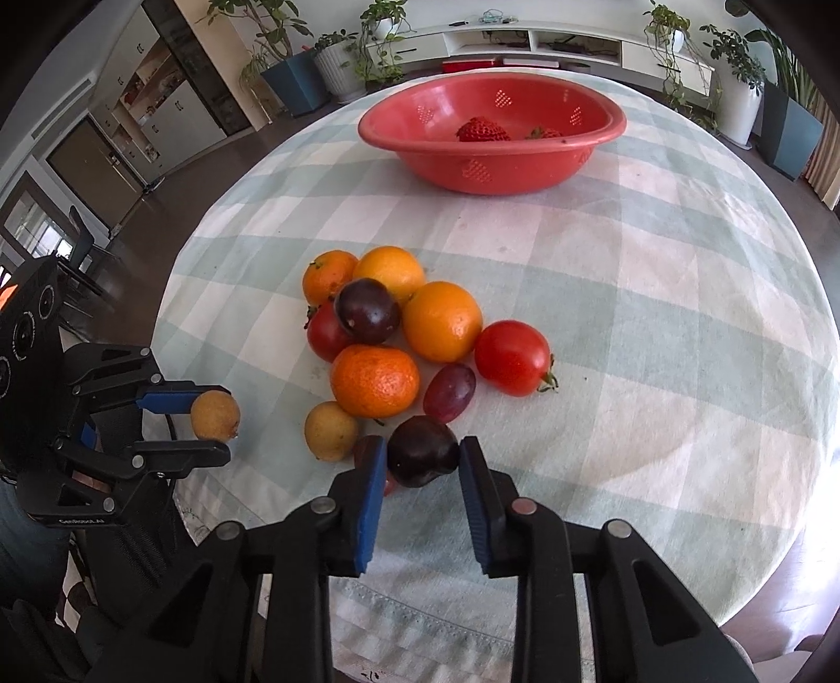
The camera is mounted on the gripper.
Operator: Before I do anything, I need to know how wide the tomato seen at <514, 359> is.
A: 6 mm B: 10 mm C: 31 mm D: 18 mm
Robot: C
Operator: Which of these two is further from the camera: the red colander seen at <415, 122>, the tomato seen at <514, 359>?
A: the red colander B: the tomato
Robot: A
